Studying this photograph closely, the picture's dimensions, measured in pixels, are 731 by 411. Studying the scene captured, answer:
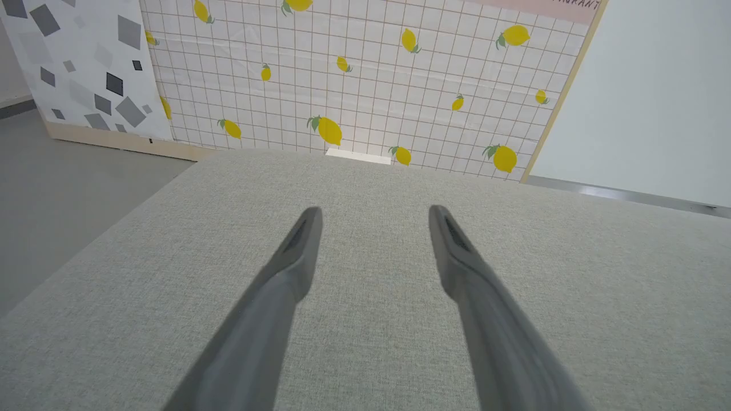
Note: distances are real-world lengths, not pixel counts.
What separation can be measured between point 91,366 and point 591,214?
1.764 ft

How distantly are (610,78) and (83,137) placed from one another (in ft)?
6.49

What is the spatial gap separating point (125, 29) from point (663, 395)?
1324 millimetres

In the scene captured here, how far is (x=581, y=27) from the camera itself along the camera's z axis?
2.371 ft

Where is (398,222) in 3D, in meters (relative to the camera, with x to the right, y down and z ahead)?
(0.040, 0.032, 0.323)

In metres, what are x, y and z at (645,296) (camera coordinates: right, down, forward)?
(0.268, 0.097, 0.252)

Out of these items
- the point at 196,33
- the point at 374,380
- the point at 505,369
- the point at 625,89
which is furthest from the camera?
the point at 625,89

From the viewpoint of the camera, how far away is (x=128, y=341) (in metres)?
0.19

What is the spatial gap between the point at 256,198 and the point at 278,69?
66.8 cm

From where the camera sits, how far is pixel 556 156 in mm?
1097

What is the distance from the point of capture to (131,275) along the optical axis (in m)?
0.23

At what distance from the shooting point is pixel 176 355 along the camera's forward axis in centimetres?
18.2

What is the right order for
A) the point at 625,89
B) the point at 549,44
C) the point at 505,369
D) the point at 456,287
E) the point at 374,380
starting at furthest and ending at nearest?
1. the point at 625,89
2. the point at 549,44
3. the point at 374,380
4. the point at 456,287
5. the point at 505,369

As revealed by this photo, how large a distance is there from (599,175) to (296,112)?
1.22 meters

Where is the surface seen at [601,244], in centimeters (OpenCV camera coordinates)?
(27.7, 5.8, 31.7)

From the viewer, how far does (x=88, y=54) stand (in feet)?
2.91

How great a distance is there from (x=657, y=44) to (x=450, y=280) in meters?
1.31

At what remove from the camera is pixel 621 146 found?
1.05 meters

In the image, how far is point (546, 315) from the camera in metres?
0.23

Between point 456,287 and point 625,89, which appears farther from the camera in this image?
point 625,89

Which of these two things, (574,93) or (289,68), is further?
(574,93)

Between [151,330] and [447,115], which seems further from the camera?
[447,115]

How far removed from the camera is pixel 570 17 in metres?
0.71
